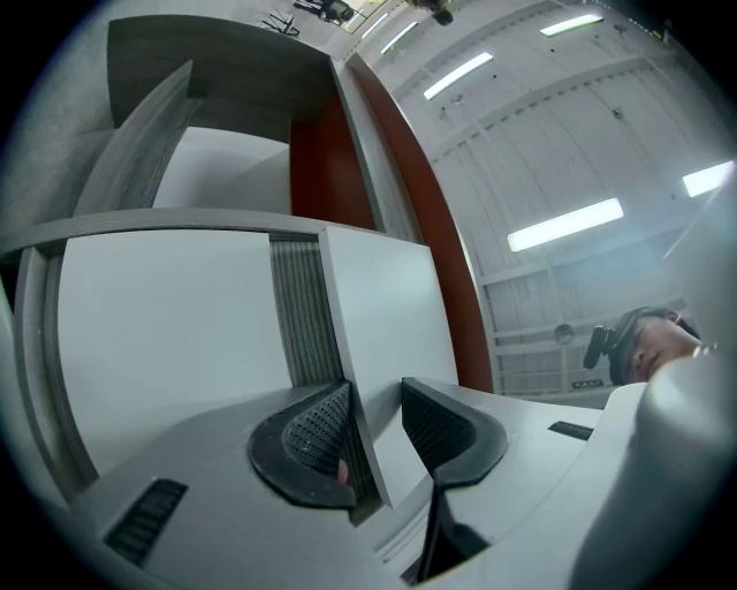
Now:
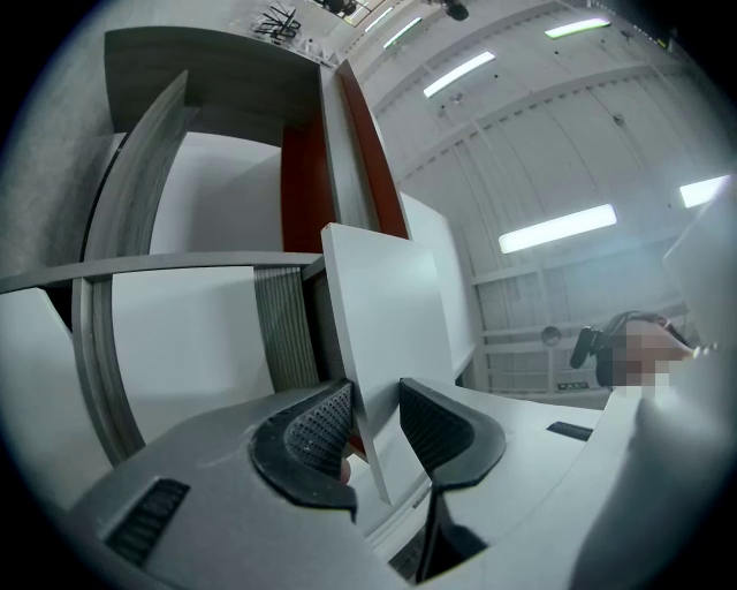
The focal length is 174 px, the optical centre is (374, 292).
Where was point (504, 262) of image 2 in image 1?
[513, 260]
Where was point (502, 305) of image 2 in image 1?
[512, 305]
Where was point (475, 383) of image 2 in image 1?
[486, 385]
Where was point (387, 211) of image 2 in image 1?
[422, 192]
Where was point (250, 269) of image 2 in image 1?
[269, 239]
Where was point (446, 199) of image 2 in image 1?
[450, 200]
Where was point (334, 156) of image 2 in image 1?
[360, 133]
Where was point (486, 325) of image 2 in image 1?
[497, 326]
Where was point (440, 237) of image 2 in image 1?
hidden
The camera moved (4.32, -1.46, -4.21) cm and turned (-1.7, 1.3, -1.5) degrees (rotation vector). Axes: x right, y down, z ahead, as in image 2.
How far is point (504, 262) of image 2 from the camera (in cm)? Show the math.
In image 1: (513, 260)
Lens distortion: too large to triangulate
Estimated depth ≈ 179.5 cm
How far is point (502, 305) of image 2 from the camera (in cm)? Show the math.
In image 1: (512, 305)
Lens distortion: too large to triangulate
Estimated depth ≈ 184.6 cm
